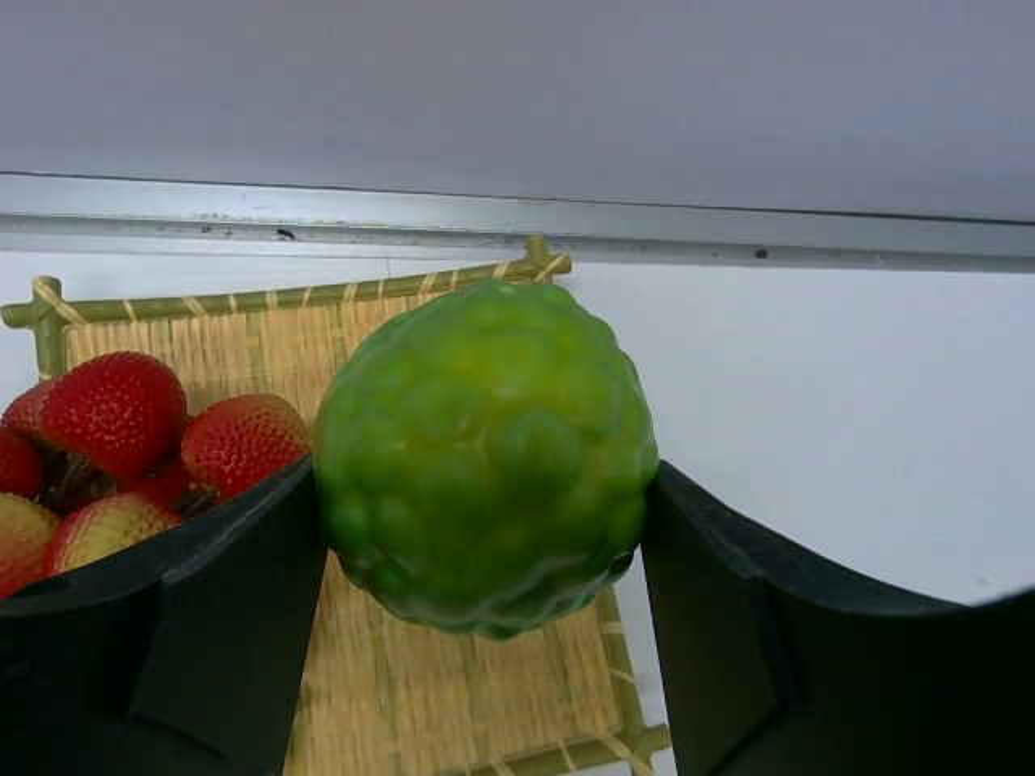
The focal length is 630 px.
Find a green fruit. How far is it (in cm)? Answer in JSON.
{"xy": [487, 455], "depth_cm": 10.4}
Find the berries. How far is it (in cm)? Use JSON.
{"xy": [114, 421], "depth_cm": 19.3}
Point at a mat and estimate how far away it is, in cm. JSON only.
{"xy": [406, 697], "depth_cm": 24.5}
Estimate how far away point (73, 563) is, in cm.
15.4
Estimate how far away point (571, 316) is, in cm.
12.4
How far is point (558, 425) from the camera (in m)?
0.106
